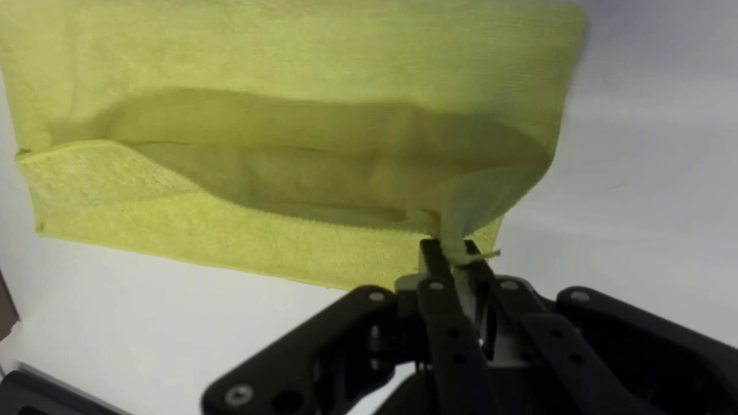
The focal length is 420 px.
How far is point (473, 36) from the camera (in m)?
0.21
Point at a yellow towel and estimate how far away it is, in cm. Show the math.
Position in the image: (270, 137)
Endpoints: (18, 144), (555, 144)
Apparent size = 555 − 18 = 537 px
True size ≈ 33.1 cm
Distance = focal length × true size ÷ apparent size = 420 × 33.1 ÷ 537 = 25.9 cm
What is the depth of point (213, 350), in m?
0.34
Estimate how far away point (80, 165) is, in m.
0.26
